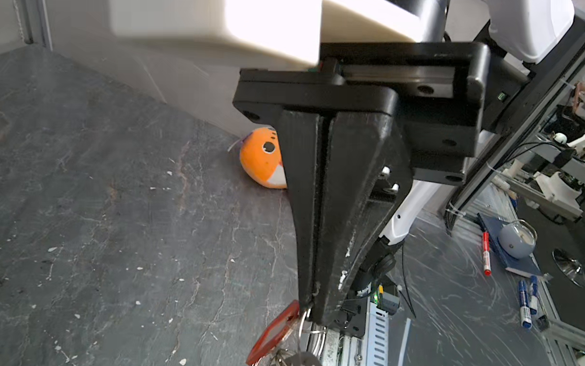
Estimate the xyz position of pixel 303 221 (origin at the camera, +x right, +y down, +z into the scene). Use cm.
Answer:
(0.5, 1.4, 12.5)

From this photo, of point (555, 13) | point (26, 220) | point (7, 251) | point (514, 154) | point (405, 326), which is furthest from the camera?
point (514, 154)

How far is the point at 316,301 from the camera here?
12.3 centimetres

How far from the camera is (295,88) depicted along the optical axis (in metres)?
0.126

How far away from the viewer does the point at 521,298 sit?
0.655 metres

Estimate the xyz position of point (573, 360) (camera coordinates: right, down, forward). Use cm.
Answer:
(60.6, 35.6, 58.0)

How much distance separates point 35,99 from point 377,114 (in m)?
0.750

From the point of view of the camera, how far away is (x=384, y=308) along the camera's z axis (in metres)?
0.546

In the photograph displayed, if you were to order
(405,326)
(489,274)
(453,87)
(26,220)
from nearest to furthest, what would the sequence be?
1. (453,87)
2. (26,220)
3. (405,326)
4. (489,274)

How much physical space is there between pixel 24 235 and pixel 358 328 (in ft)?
1.571

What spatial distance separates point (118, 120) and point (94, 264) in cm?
31.4

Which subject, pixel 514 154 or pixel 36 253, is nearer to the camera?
pixel 36 253

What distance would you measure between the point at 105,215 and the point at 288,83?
502 mm

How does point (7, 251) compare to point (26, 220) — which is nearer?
point (7, 251)

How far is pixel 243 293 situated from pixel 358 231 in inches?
15.65

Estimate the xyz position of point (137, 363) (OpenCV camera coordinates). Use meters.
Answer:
(-0.180, 0.201, 0.406)

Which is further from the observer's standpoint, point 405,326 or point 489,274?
point 489,274

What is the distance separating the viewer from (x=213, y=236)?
56.5cm

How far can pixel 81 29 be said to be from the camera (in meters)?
0.813

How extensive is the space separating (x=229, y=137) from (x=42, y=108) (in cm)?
31.8

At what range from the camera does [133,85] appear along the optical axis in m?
0.860

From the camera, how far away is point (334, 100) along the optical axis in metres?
0.116

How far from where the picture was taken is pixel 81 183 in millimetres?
569
